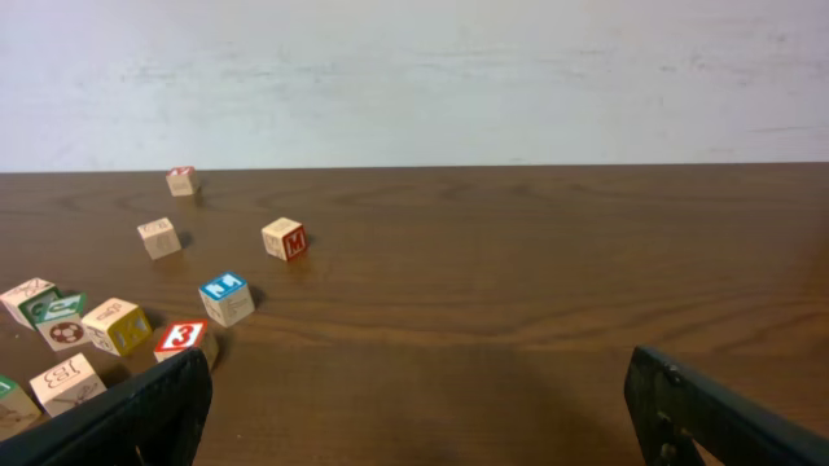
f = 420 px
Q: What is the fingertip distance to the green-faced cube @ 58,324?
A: About 361 mm from the green-faced cube @ 58,324.
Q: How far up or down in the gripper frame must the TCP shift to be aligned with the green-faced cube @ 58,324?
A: Move the gripper 130 mm down.
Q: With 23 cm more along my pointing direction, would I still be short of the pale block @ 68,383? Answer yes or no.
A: No.
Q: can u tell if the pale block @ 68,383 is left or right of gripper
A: For the pale block @ 68,383, it's left.
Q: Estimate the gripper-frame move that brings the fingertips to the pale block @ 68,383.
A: Shift 219 mm left, 128 mm down and 128 mm forward.
